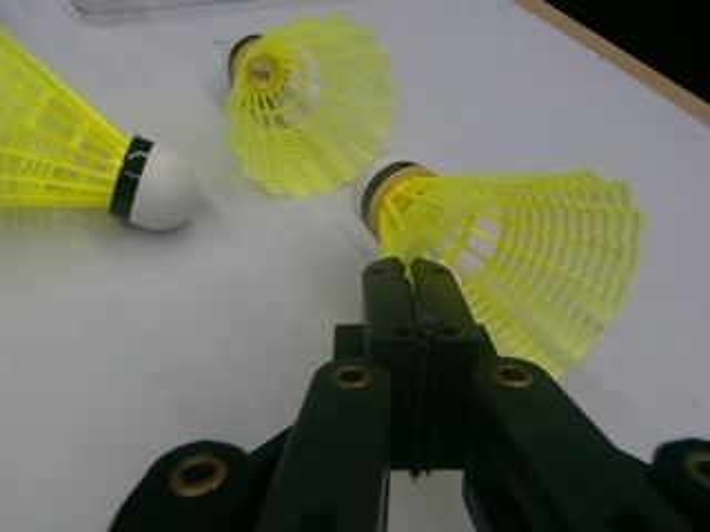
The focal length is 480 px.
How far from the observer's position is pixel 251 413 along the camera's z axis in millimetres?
133

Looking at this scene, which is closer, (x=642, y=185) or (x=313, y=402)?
(x=313, y=402)

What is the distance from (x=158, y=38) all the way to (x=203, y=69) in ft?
0.102

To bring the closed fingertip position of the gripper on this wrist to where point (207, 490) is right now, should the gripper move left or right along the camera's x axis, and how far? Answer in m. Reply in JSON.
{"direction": "left", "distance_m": 0.027}

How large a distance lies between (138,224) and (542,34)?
1.042ft

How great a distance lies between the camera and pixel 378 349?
76mm

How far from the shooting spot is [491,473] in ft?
0.219

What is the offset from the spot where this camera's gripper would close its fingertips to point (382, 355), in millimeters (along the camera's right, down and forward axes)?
(-6, 8, -36)

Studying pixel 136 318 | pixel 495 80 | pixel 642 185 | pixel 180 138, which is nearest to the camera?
pixel 136 318

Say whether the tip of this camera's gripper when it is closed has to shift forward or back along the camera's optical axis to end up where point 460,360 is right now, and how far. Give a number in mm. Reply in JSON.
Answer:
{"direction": "back", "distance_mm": 36}

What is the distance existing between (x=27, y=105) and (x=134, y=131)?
0.205ft

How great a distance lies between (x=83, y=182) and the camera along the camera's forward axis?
141mm

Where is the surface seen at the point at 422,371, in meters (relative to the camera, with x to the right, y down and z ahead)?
(0.011, 0.017, 0.077)

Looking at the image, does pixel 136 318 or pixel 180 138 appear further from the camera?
pixel 180 138

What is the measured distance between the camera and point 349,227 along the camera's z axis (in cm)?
18.4

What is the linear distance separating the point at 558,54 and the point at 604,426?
0.269m

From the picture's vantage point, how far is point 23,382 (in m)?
0.125

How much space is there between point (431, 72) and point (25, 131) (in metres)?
0.209

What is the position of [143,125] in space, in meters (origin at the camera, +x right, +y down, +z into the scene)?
(-0.085, -0.056, 0.194)

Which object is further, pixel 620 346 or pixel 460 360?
pixel 620 346

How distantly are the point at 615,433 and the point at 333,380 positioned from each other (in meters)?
0.128

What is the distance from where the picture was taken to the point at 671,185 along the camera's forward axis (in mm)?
257

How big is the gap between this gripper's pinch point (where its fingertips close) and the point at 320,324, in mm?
50

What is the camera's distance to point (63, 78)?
0.200 meters

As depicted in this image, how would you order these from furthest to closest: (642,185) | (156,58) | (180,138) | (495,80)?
(495,80)
(642,185)
(156,58)
(180,138)

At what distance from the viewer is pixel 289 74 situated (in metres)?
0.206

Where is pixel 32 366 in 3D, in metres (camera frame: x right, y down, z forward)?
(-0.085, 0.027, 0.128)
